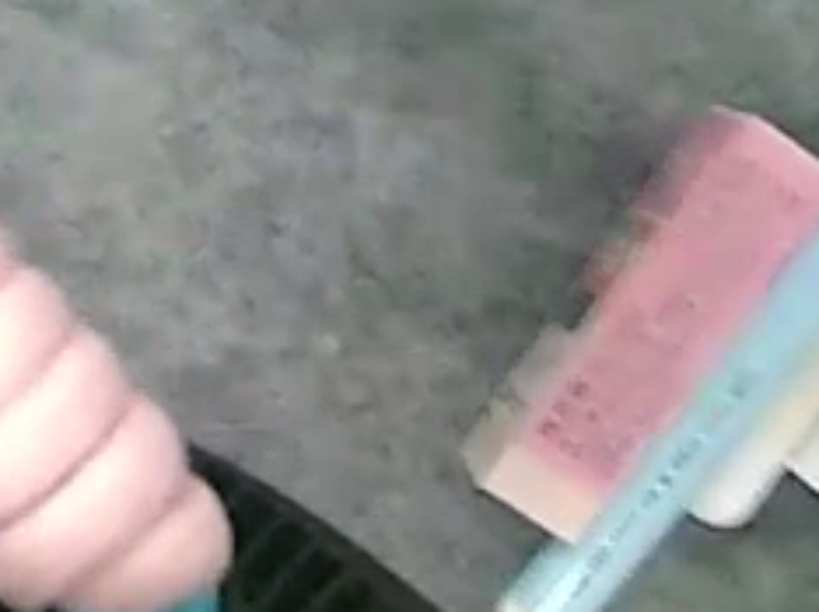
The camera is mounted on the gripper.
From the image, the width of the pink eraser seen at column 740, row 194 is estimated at 17 millimeters.
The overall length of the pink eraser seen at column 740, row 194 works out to 59 millimeters.
